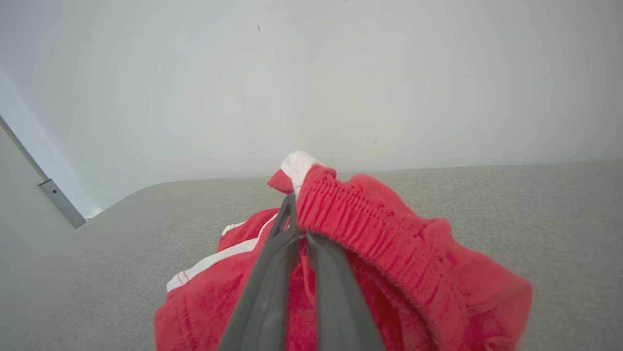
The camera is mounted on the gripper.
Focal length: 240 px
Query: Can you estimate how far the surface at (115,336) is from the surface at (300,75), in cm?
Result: ~47.3cm
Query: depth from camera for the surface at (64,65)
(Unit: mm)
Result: ~586mm
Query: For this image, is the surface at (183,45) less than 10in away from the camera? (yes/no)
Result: no
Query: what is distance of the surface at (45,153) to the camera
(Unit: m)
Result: ~0.801m
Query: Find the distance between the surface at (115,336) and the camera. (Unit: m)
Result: ~0.191m
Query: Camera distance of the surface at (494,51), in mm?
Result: ~359mm
